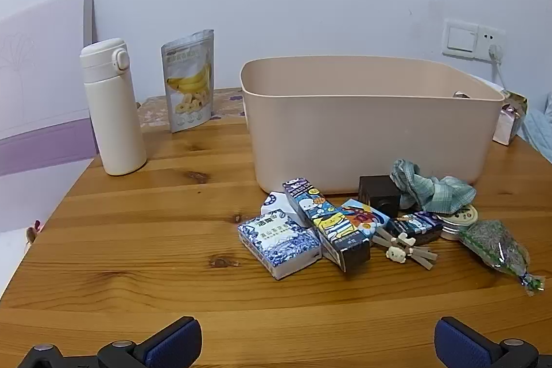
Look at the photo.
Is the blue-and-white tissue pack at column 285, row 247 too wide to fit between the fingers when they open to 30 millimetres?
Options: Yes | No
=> Yes
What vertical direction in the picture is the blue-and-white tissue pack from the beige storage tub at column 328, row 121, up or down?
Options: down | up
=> down
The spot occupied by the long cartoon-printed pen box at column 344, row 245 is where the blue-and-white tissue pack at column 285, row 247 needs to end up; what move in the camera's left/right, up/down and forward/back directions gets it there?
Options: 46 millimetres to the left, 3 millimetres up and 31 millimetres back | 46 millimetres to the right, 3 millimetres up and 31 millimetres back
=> 46 millimetres to the right, 3 millimetres up and 31 millimetres back
